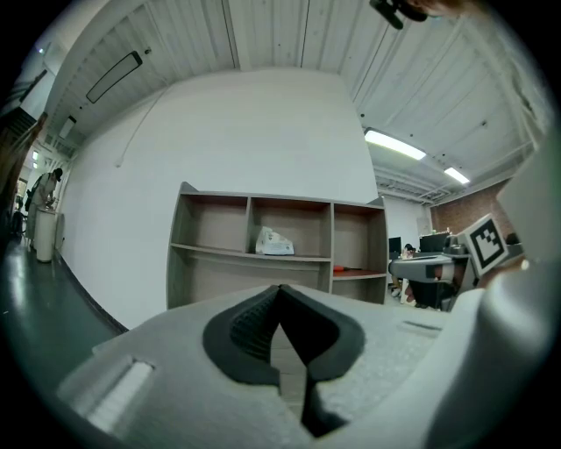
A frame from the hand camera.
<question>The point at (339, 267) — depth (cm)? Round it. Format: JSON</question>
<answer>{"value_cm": 54}</answer>
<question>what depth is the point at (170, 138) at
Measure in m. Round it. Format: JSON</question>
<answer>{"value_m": 0.68}</answer>
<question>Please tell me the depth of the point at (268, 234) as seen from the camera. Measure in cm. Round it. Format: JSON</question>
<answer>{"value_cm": 47}</answer>
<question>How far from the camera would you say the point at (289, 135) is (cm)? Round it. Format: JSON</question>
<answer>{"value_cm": 69}</answer>
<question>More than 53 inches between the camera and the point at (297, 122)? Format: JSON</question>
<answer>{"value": false}</answer>
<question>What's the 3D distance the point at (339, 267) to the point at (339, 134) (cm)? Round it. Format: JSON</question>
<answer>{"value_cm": 78}</answer>
